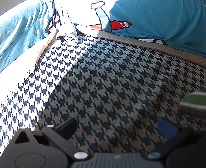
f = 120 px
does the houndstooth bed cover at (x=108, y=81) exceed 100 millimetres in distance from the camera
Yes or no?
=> Yes
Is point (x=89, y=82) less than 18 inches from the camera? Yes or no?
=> Yes
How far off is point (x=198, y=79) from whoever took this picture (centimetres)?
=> About 23.5 centimetres
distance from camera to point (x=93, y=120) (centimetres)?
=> About 20.7 centimetres
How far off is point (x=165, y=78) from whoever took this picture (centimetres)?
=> About 24.0 centimetres
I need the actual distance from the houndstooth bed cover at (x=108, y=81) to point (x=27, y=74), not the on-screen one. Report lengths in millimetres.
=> About 207 millimetres
